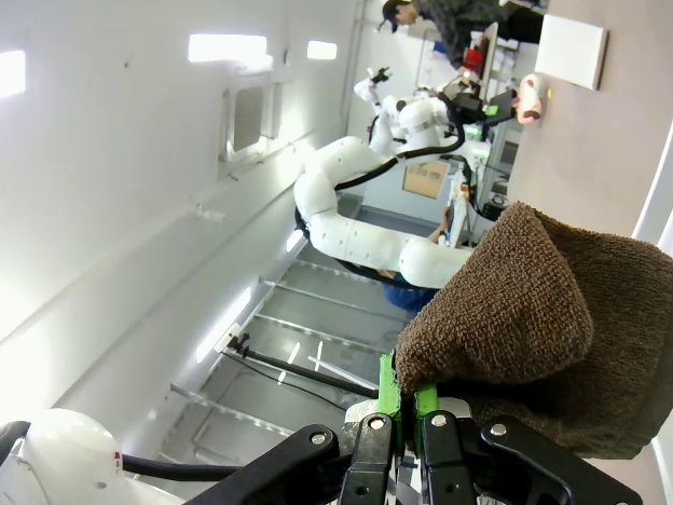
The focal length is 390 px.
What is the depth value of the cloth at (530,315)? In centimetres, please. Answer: About 10.2 centimetres.
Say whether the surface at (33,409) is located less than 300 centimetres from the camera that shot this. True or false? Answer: True
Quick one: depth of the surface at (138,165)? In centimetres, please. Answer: Approximately 192.4 centimetres.
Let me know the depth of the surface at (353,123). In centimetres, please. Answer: Its depth is about 549.1 centimetres.
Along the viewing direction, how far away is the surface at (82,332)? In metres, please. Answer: About 1.720 metres from the camera.
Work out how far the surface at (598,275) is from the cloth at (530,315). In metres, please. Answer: I get 0.039 metres.
